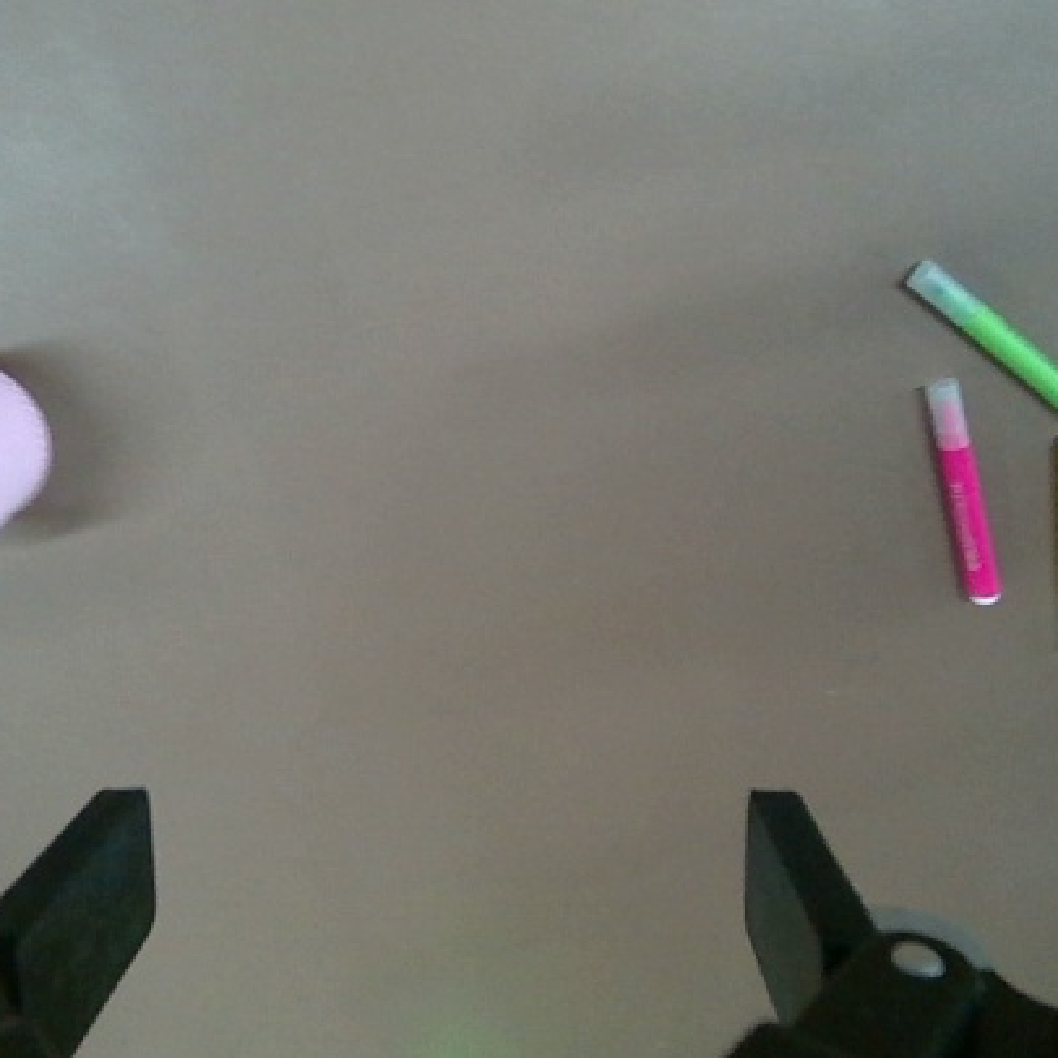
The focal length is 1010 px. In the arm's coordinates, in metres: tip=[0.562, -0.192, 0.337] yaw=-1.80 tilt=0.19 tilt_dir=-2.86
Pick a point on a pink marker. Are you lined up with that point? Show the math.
Pink marker: at (960, 480)
Spot straight below the gripper: (426, 425)
Offset right in the picture: about 0.280 m
Offset up in the picture: about -0.040 m
Picture right, in the arm's axes = (cos(yaw), sin(yaw)) = (cos(-1.80), sin(-1.80)) = (-0.227, -0.974)
Picture up, in the arm's axes = (-sin(yaw), cos(yaw)) = (0.974, -0.227)
Move = offset right * picture right + offset up * picture up = 0.280 * (-0.227, -0.974) + (-0.040) * (0.974, -0.227) = (-0.103, -0.264) m
New position = tip + move = (0.562, -0.192) + (-0.103, -0.264) = (0.459, -0.456) m
Distance to move = sqrt((-0.103)^2 + (-0.264)^2) = 0.283 m
Lined up (within 0.02 m)? 0.283 >= 0.02, so no
